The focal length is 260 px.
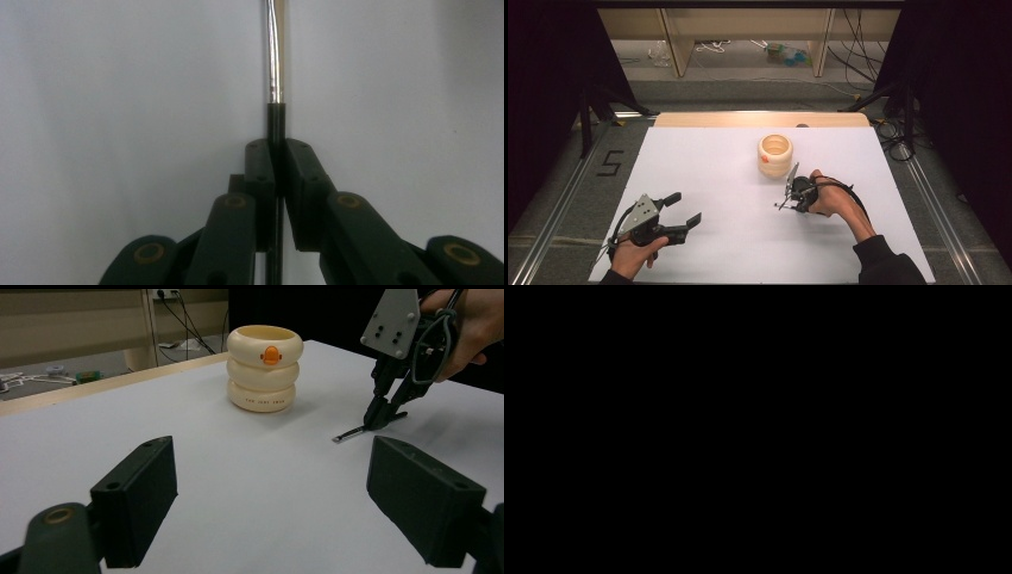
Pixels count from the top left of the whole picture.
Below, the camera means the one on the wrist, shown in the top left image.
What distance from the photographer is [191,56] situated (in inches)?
4.24

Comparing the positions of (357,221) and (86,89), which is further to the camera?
(86,89)

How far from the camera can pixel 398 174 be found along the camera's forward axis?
11.7cm

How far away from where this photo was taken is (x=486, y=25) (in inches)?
4.33

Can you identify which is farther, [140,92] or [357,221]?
[140,92]

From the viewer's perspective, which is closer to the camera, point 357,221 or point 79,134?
point 357,221

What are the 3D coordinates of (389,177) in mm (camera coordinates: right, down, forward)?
(63, 16, 117)

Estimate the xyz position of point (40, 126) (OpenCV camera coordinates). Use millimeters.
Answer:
(-90, -7, 109)

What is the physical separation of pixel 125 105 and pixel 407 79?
122mm

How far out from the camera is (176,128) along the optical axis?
0.364ft

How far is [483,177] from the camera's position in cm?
11.8

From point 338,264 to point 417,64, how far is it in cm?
9.4

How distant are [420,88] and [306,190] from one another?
80mm

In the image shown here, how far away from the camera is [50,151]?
11.0cm

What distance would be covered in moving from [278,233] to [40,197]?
105mm

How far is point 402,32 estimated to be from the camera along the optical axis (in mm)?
109

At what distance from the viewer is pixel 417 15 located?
0.356 ft
